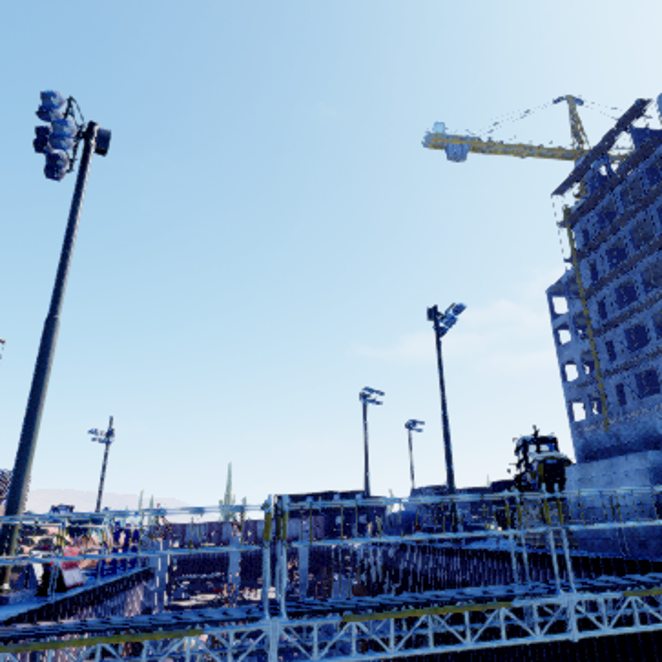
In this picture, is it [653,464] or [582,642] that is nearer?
[653,464]

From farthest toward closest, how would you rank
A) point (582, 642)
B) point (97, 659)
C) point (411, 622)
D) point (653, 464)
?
1. point (411, 622)
2. point (582, 642)
3. point (653, 464)
4. point (97, 659)

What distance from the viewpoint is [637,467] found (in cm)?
1412

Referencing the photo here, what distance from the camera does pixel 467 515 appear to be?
4346 cm

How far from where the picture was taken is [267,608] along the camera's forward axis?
8027 millimetres

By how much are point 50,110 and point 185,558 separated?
62561 millimetres

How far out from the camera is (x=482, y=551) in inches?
888

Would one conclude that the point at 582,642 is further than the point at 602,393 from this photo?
No

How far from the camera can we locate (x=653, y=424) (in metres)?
14.3

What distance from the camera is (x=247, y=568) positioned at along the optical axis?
69904mm

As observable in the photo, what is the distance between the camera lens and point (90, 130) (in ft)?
53.0

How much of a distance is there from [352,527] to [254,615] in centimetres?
6727

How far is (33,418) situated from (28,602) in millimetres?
3596

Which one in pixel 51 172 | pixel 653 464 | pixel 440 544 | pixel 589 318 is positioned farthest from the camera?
pixel 589 318

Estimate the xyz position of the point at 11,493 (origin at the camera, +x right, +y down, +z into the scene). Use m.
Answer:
(-6.48, 3.17, 13.44)

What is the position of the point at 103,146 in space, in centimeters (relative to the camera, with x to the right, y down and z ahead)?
(-620, -519, 1615)

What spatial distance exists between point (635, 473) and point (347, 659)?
31.1 feet

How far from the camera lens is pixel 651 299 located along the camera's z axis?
45.1 meters

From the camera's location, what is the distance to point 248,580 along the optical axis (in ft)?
215

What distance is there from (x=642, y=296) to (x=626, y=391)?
8731mm

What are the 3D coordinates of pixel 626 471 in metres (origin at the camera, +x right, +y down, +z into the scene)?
(7.40, 3.38, 14.51)

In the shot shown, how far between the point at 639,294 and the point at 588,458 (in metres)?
36.6

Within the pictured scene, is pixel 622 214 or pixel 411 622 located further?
pixel 622 214
